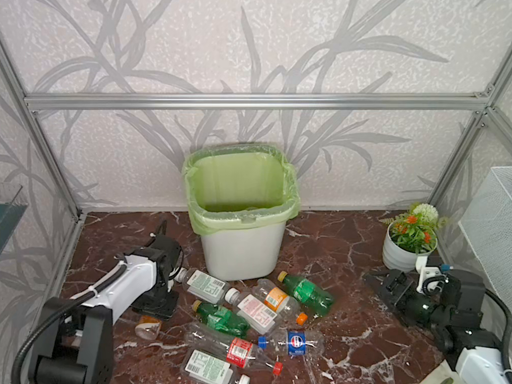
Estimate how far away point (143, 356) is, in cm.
92.0
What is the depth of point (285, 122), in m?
1.046
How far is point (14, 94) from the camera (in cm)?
92.5
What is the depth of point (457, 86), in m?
0.966
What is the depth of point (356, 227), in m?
1.204
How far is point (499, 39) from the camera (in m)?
0.878
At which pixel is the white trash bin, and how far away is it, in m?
(241, 254), 1.011 m
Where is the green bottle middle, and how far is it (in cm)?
(220, 319), 94.1 cm
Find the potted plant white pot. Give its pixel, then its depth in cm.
(413, 233), 95.2 cm
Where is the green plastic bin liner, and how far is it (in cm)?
(227, 186), 104.4 cm
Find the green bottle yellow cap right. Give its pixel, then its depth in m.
(315, 300), 0.965 m
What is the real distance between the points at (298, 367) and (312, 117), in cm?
66.7
